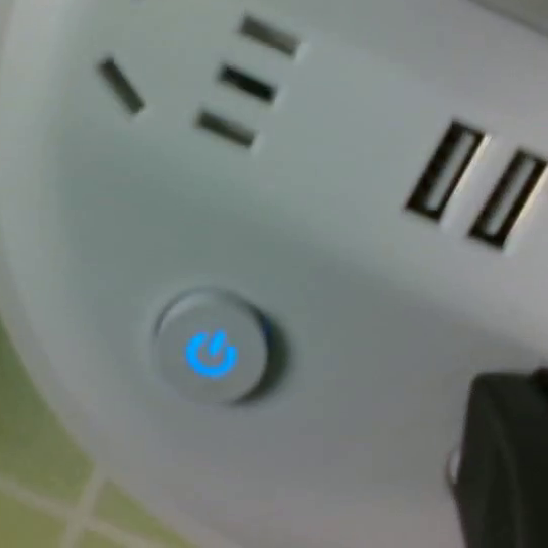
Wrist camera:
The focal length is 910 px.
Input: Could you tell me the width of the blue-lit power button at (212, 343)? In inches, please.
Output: 0.6
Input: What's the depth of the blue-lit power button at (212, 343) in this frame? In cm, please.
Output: 12.0
